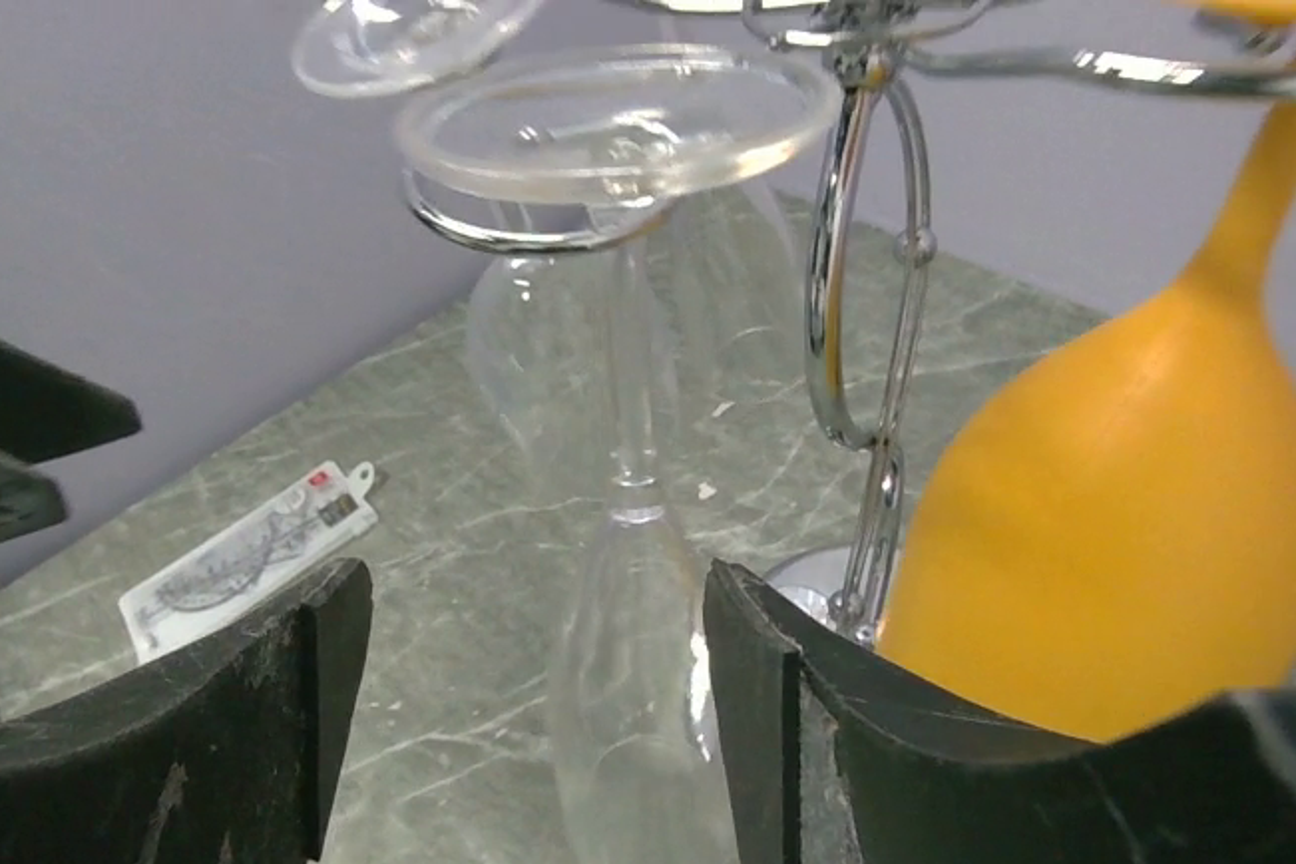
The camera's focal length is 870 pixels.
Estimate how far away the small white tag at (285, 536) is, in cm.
56.7
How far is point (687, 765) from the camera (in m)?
0.42
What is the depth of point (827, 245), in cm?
21.5
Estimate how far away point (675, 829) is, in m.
0.40
